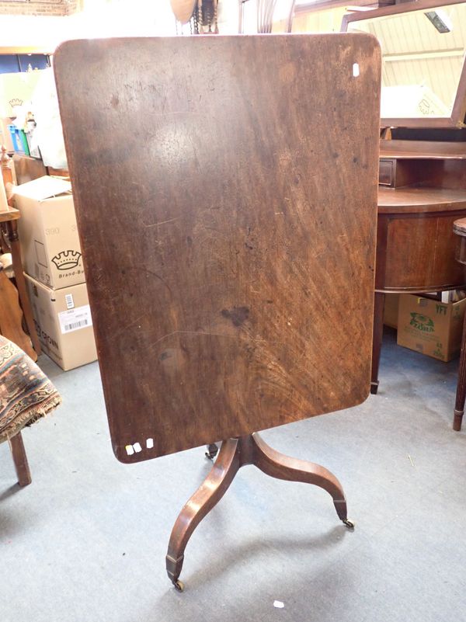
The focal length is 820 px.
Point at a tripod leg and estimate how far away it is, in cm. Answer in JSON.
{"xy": [202, 505], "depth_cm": 199.7}
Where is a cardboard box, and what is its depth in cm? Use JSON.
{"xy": [49, 232], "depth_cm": 291.6}
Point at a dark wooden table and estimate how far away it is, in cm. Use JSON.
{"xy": [226, 241], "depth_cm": 171.8}
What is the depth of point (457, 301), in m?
2.896
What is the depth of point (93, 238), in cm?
163.2
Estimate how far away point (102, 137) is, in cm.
158.8
